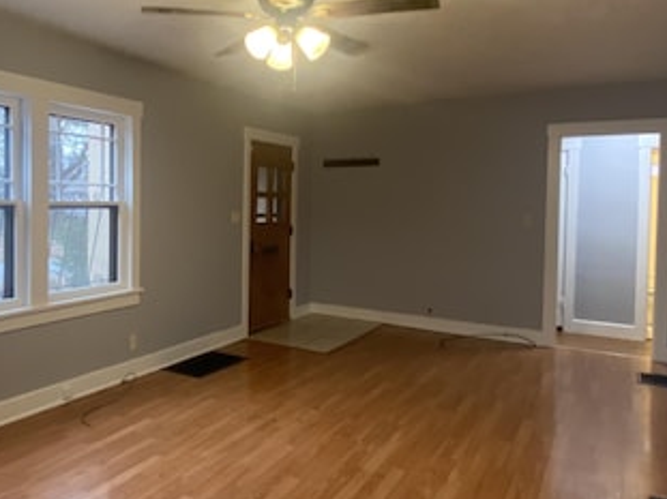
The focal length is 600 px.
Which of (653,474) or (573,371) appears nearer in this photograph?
(653,474)

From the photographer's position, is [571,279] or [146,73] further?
[571,279]

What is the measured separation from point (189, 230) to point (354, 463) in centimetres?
246

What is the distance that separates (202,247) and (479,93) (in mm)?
2956

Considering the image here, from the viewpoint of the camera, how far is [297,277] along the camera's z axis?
6711 millimetres

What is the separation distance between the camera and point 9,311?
3304 millimetres

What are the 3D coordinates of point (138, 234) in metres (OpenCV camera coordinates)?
(-1.46, -0.11, 4.25)

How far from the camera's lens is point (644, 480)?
3285mm

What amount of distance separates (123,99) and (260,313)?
272 cm

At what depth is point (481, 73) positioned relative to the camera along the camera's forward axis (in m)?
4.96

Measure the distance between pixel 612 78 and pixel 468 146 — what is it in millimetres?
1319

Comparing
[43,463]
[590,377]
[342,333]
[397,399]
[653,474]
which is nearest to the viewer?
[43,463]

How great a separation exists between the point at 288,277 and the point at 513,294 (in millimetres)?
2202

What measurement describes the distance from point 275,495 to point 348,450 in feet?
2.12

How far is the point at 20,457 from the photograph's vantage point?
2901 mm

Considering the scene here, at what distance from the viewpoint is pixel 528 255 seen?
6013 millimetres

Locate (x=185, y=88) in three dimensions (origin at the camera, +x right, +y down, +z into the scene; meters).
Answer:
(-1.22, -1.31, 4.68)

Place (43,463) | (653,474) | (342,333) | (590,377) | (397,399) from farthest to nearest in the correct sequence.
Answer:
1. (342,333)
2. (590,377)
3. (397,399)
4. (653,474)
5. (43,463)

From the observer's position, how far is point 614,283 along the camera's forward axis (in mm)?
6592

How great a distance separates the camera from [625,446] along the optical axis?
3704 mm

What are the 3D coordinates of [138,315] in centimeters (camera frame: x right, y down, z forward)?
(-148, 50, 433)

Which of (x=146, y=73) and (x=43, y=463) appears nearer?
(x=43, y=463)

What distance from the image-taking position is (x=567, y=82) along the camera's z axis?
5.44m
